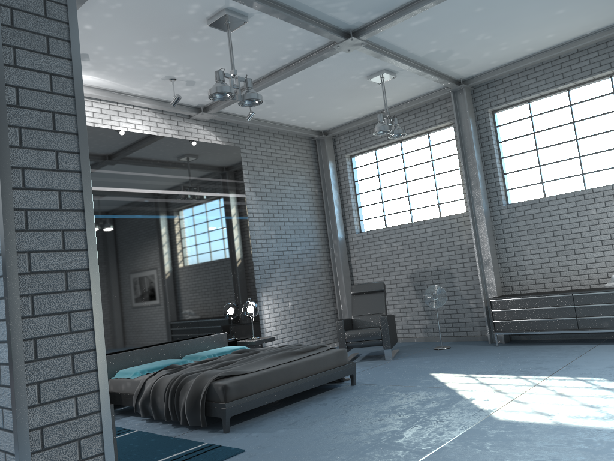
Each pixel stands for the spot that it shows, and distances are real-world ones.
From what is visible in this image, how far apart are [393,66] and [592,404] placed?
4862mm

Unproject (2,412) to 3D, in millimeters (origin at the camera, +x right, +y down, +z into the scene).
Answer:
(-1016, 607, 1772)

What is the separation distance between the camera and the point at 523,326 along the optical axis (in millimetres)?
7316

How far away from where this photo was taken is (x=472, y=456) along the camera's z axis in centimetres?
340

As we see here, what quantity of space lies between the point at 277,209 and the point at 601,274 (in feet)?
16.3

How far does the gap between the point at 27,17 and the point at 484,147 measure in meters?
7.33

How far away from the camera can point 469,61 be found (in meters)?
7.44

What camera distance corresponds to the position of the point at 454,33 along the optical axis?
21.3 feet

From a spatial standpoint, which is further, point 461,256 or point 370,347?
point 370,347

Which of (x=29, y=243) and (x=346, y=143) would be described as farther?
(x=346, y=143)

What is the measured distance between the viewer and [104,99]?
6.87 meters

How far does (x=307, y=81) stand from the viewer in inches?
293

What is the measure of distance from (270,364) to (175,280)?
7.76 ft

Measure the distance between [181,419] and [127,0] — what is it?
3914mm

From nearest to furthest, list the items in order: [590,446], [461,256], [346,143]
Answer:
[590,446] → [461,256] → [346,143]

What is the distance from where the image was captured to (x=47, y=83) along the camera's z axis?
1.92 metres

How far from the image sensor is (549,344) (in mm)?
7158

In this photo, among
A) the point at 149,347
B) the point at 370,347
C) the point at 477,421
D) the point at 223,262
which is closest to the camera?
the point at 477,421

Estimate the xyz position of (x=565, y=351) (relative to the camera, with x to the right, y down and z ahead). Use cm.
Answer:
(319, 149, 655)

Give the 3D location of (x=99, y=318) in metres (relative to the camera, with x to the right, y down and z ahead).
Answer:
(-0.75, 0.32, 1.92)

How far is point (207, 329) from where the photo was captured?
7.51 metres

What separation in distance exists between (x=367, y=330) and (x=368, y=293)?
2.90 ft

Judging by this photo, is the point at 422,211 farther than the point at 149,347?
Yes
